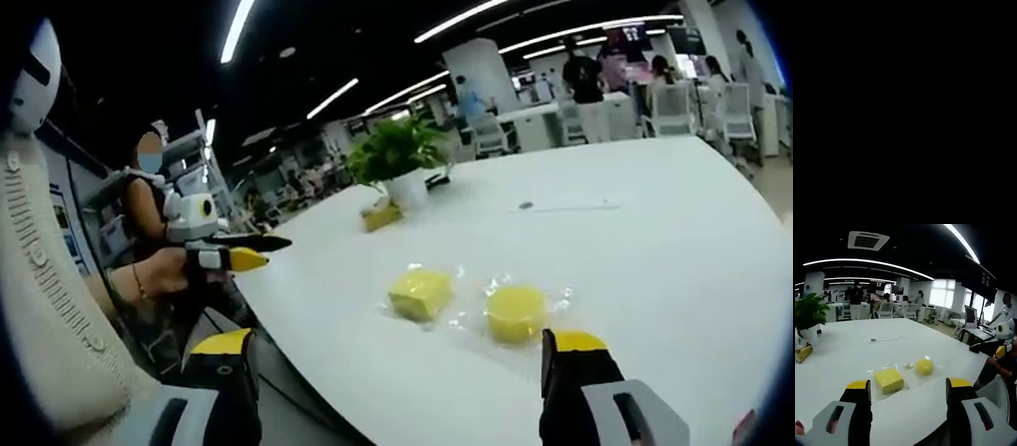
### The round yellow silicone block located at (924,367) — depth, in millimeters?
389 millimeters

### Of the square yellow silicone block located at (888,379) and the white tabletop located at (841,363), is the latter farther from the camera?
Yes

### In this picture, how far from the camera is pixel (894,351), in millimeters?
545 millimeters

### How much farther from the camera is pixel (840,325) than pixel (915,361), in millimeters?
349 millimeters

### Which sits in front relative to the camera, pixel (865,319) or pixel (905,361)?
Pixel (905,361)

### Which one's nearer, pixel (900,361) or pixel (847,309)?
Pixel (900,361)

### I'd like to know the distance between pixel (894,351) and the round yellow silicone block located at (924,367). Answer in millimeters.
213 millimeters

